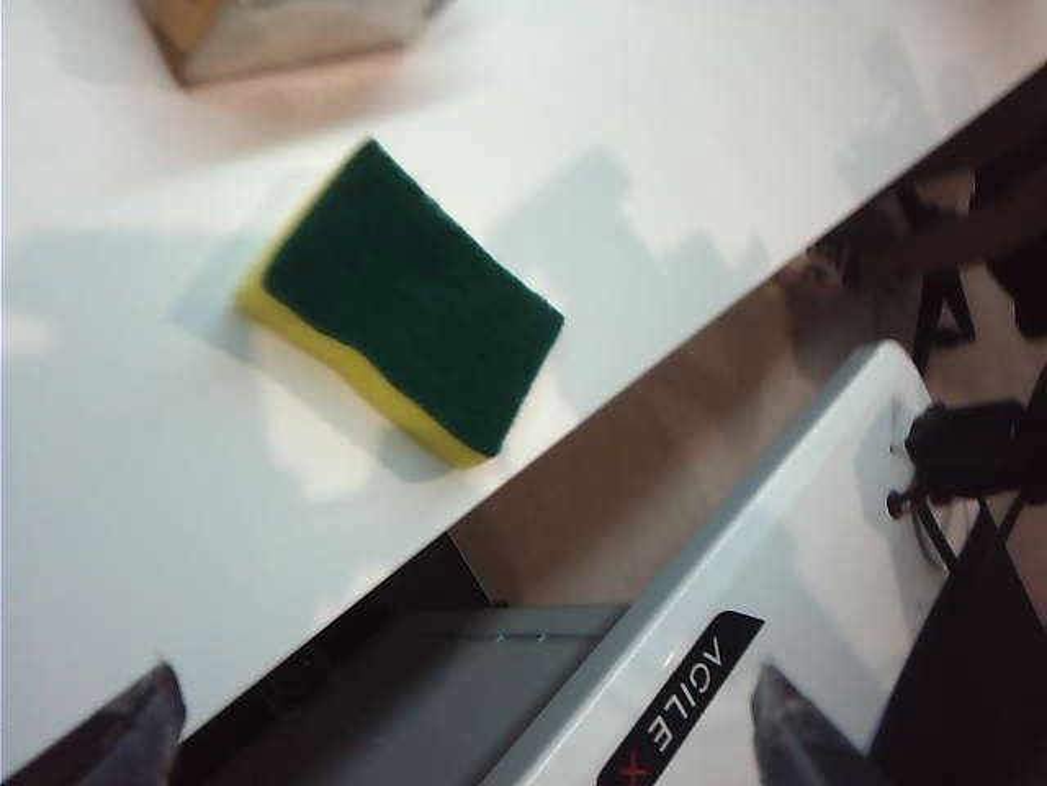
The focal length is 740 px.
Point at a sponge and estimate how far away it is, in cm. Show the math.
Position in the image: (409, 295)
Endpoints: (294, 214), (514, 417)
Span in the image = √((514 - 294)² + (417 - 214)²) = 299 px
Actual span ≈ 10.2 cm
Distance = focal length · actual span / span in the image = 740 · 10.2 / 299 = 25.2 cm
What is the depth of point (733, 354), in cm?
159.1
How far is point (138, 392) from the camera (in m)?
0.226
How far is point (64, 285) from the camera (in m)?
0.218
